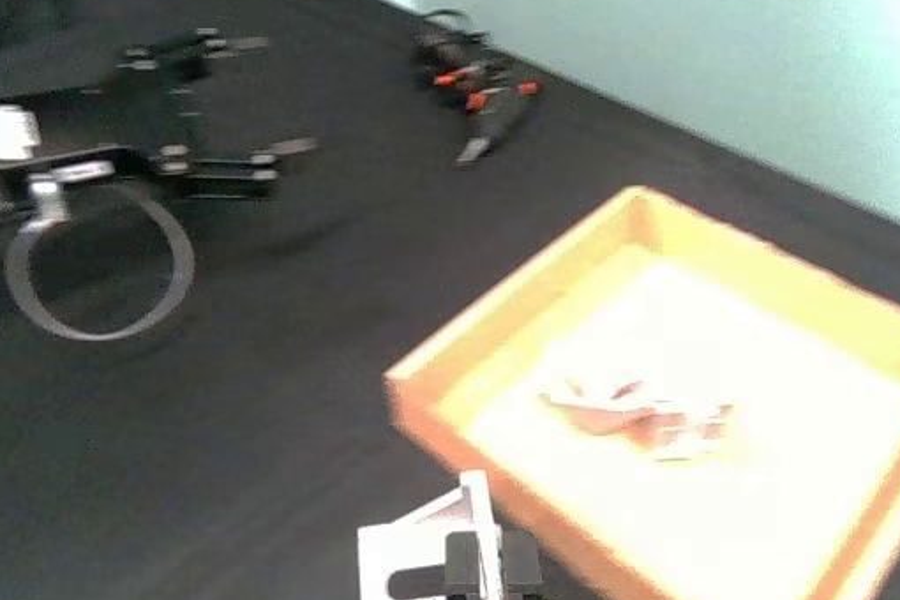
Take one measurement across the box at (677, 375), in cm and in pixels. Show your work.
Actual span ≈ 20.6 cm
Edge pixels: (534, 256), (895, 557)
Apparent span = √((895 - 534)² + (557 - 256)²) = 470 px
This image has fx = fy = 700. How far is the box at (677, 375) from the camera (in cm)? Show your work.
Distance = focal length × actual span / apparent span = 700 × 20.6 / 470 = 30.7 cm
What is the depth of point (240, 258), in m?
0.442
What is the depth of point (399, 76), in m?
0.601
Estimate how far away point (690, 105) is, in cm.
84.1
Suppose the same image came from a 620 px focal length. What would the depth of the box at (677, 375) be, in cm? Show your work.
Distance = focal length × actual span / apparent span = 620 × 20.6 / 470 = 27.2 cm
